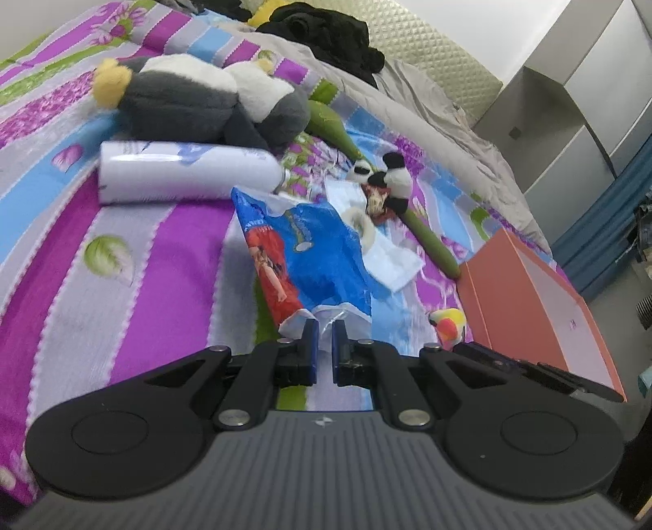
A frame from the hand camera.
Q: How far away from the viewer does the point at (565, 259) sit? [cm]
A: 197.7
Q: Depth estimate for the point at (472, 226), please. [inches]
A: 26.7
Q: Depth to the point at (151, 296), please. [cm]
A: 20.7
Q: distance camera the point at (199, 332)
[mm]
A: 212
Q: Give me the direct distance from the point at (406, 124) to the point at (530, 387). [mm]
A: 738
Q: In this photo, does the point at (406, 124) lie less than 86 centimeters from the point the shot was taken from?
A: Yes.
